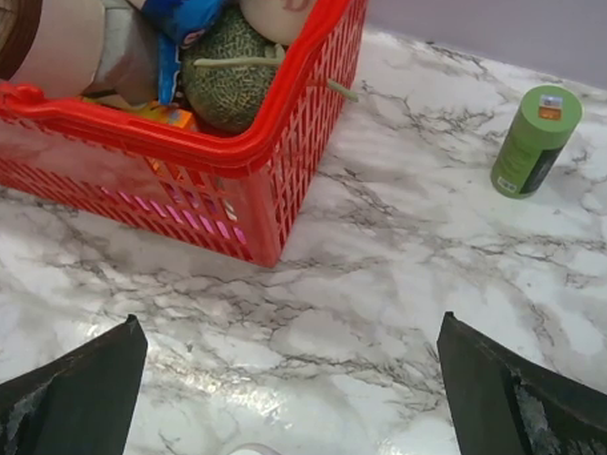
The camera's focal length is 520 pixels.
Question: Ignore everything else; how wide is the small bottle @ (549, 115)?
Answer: 45 mm

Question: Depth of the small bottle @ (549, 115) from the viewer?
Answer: 429 mm

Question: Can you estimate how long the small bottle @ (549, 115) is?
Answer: 111 mm

